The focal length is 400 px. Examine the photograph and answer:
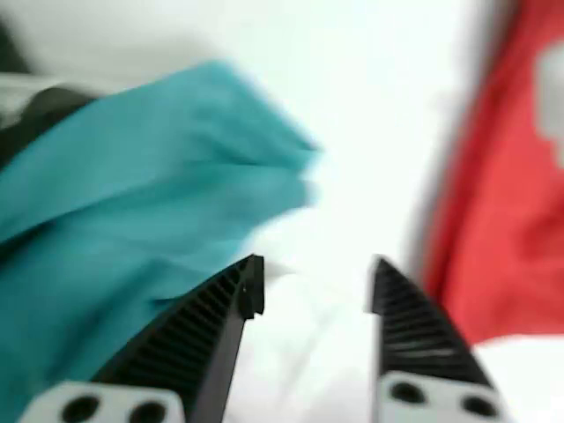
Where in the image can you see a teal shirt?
(133, 220)

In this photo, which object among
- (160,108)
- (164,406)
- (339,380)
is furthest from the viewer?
(339,380)

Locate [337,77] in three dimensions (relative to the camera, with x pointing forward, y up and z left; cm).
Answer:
(15.3, 4.9, -2.5)

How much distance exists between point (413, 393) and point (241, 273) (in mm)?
57

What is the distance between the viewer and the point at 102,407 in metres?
0.071

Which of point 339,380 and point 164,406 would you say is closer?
point 164,406

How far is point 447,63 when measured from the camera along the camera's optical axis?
156mm

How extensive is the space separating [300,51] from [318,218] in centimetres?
6.8

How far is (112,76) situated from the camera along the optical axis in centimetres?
14.7

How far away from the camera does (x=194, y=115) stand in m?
0.147

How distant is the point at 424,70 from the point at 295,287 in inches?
4.18

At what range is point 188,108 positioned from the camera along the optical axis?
14.5 cm

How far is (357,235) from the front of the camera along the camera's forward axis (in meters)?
0.179

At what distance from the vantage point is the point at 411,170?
171 millimetres

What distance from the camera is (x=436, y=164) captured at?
172mm

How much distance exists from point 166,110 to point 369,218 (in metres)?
0.096

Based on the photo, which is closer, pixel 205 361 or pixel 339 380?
pixel 205 361

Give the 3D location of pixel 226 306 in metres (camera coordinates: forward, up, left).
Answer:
(0.106, -0.026, 0.012)
